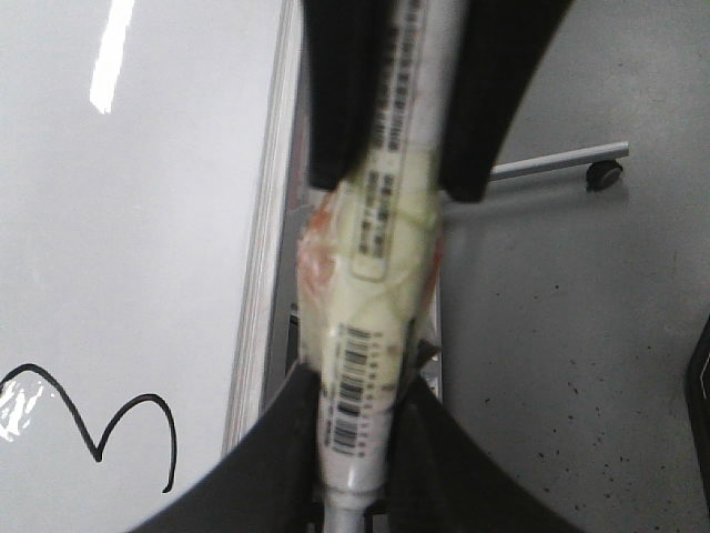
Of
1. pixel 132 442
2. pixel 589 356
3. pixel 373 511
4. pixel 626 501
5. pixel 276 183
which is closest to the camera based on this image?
pixel 373 511

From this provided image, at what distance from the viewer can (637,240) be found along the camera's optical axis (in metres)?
1.045

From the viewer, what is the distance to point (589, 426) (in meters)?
0.964

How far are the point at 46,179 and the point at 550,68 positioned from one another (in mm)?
1210

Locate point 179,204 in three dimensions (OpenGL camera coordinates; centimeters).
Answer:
(-10.1, 2.3, -31.5)

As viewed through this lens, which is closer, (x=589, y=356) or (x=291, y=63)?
(x=291, y=63)

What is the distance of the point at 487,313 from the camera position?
1.124 m

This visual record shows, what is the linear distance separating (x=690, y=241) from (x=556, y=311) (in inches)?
10.42

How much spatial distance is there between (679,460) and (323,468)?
99.9cm

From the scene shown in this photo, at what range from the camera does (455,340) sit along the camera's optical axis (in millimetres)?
1130

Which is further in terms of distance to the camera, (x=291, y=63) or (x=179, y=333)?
(x=291, y=63)

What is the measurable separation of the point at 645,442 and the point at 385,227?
101.7cm

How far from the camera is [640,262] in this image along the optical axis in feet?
3.374

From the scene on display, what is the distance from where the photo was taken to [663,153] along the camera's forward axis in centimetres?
107.9

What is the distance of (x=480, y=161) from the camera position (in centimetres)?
8.0

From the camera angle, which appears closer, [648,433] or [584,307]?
[648,433]

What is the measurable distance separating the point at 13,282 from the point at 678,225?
1.074 meters

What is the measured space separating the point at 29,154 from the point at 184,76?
0.341ft

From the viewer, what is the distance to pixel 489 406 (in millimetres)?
1050

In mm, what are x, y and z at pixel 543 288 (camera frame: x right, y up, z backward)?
(373, -87, -1094)

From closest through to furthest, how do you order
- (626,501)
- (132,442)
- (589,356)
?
(132,442) → (626,501) → (589,356)

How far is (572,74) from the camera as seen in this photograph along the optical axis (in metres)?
1.222

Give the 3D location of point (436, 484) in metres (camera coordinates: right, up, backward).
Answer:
(0.010, -0.031, -0.071)
